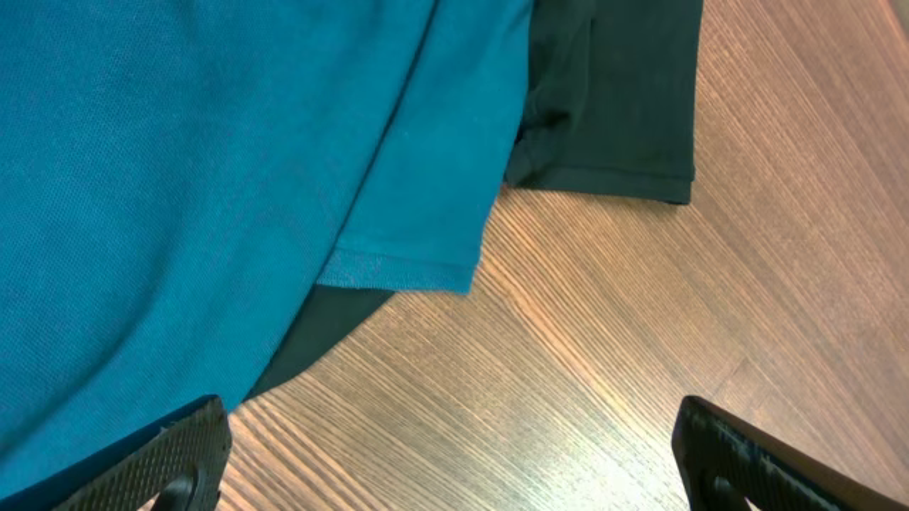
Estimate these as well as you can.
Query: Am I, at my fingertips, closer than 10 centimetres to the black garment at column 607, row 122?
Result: no
